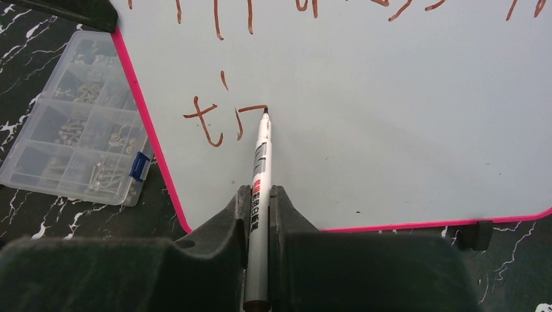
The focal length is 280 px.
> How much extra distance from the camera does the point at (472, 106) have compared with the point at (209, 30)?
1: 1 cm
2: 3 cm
2
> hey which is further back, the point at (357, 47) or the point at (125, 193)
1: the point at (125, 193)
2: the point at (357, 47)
1
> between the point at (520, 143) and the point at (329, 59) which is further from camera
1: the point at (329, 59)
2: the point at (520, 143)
2
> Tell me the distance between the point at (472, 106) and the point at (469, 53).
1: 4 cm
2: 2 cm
1
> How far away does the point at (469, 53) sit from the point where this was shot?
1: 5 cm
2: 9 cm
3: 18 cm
3
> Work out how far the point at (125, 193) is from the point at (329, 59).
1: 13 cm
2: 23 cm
2
